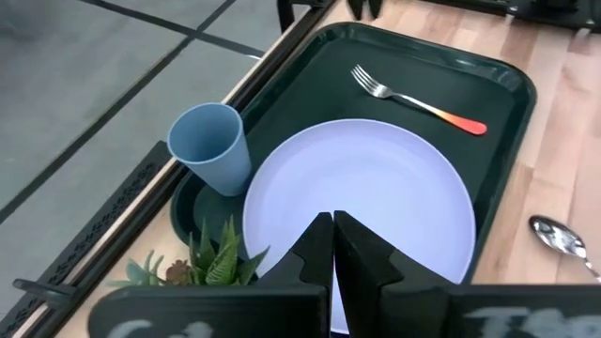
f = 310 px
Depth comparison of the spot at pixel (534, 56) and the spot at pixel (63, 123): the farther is the spot at pixel (63, 123).
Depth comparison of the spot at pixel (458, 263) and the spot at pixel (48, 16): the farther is the spot at pixel (48, 16).
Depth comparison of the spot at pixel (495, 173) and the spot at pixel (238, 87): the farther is the spot at pixel (238, 87).
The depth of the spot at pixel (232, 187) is 381 millimetres.
